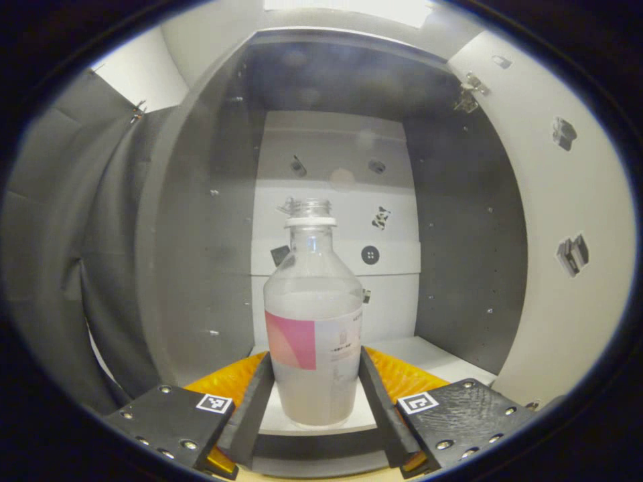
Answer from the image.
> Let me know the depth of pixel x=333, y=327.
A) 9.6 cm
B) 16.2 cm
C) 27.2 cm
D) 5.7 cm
A)
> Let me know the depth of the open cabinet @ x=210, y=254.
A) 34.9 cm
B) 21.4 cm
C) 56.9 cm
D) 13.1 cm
B)
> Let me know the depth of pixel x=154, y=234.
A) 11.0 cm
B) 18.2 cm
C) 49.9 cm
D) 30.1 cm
A)
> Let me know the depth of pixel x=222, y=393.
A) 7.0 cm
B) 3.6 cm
A)
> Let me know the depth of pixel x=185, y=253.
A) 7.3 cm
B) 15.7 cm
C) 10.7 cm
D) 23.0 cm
B)
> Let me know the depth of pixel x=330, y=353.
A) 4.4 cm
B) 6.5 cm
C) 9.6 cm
C)
